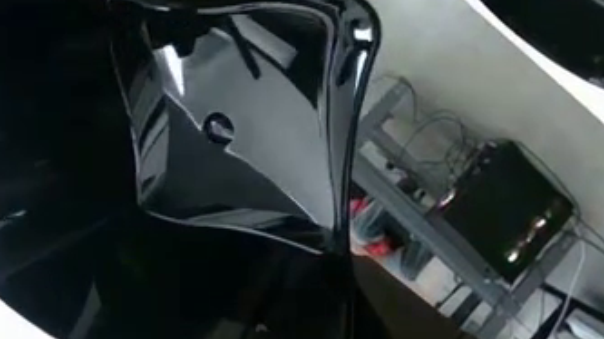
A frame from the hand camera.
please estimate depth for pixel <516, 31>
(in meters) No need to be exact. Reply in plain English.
Depth: 0.25 meters.
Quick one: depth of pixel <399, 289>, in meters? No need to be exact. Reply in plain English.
0.09 meters.
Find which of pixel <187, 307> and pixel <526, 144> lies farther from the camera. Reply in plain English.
Pixel <526, 144> lies farther out.
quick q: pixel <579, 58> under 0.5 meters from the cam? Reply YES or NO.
YES
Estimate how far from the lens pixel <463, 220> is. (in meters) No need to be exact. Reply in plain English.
2.68 meters, roughly.
